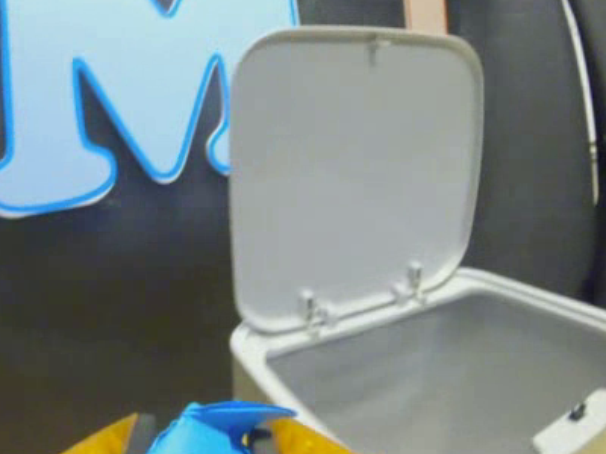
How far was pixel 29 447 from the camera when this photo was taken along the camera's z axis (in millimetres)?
422

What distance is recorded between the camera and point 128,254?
445 mm

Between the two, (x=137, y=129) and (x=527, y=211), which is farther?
(x=527, y=211)

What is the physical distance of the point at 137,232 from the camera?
1.463ft

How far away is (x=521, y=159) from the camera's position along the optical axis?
25.75 inches

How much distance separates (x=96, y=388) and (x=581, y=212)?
830mm

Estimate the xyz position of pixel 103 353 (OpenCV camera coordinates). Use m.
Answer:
(-0.195, 0.149, 0.445)

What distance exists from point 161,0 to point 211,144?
17.4cm

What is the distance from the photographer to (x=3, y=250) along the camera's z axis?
0.380 m

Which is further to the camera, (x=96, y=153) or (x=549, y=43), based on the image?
(x=549, y=43)

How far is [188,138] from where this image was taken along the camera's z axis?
45.4 centimetres

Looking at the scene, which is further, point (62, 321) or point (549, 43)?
point (549, 43)

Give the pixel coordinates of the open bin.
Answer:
[437, 407]

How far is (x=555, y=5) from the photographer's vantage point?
2.429ft

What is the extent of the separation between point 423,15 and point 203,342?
1.734ft

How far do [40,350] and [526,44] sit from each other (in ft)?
2.689

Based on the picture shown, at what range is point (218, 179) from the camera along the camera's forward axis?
19.00 inches

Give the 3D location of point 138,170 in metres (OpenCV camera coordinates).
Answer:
(-0.154, -0.061, 0.437)
